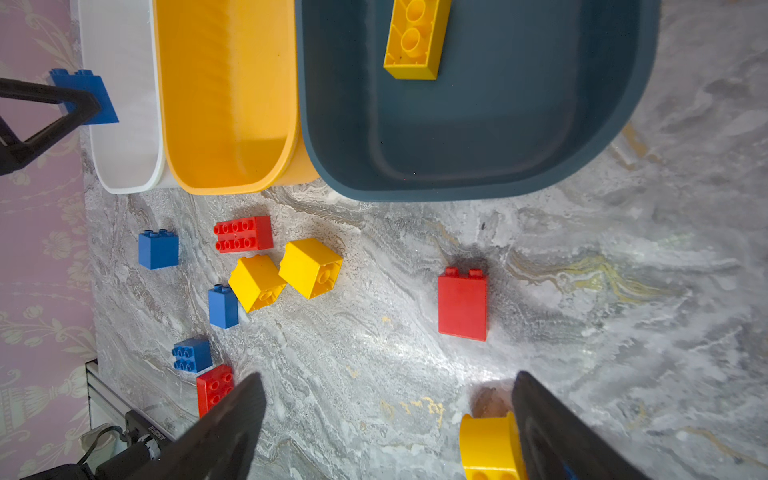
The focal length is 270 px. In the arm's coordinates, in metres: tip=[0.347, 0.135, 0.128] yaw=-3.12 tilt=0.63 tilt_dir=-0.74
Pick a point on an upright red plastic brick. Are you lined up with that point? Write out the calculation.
Upright red plastic brick: at (462, 307)
Where the gripper would land if lowered straight down: (452, 306)
Gap right in the picture ≈ 0.006 m
Gap up in the picture ≈ 0.000 m
Picture right, in the arm's axes = (cos(yaw), sin(yaw)) = (cos(-3.12), sin(-3.12)) = (-1.000, -0.022)
Picture up, in the arm's axes = (-sin(yaw), cos(yaw)) = (0.022, -1.000)
Move = gap right · picture right + gap up · picture up = 0.006 · (-1.000, -0.022) + 0.000 · (0.022, -1.000) = (-0.006, 0.000) m
Target = tip + move = (0.347, 0.135) + (-0.006, 0.000) = (0.341, 0.135) m
Distance to move = √((-0.006)² + 0.000²) = 0.006 m
Lined up (within 0.02 m)? 0.006 < 0.02, so yes
